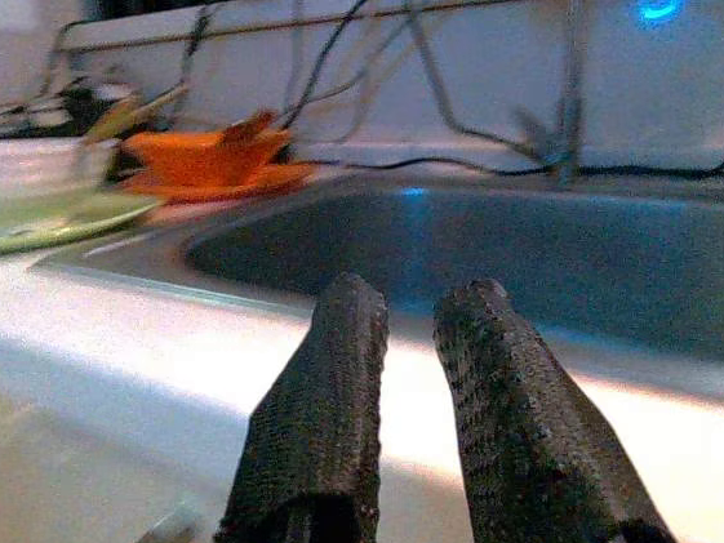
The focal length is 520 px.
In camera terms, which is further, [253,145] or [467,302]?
[253,145]

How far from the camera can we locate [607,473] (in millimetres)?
58

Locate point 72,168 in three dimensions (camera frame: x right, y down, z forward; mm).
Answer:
(-218, -78, 399)

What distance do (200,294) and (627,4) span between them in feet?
1.70

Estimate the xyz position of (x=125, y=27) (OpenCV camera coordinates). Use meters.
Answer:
(-0.388, -0.402, 0.861)

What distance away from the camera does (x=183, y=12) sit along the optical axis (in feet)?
2.58

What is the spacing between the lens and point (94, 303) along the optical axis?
0.27 meters

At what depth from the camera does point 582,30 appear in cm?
53.0

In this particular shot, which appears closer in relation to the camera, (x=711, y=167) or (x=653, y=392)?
(x=653, y=392)

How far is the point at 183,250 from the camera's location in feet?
1.28

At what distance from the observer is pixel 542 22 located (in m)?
0.55

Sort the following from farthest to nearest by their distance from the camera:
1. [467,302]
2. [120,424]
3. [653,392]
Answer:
[120,424], [653,392], [467,302]

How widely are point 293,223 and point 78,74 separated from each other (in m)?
0.70

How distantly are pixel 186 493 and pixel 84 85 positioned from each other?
0.87m

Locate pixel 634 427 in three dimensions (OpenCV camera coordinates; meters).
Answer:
(0.076, 0.043, 0.143)

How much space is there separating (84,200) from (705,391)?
17.42 inches

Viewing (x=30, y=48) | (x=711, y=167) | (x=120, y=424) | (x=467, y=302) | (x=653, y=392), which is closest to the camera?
(x=467, y=302)

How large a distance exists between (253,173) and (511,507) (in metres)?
0.57

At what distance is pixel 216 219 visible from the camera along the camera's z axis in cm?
47.5

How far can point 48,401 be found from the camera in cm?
22.8

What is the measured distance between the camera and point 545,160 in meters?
0.58

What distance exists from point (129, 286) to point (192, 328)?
0.08 meters
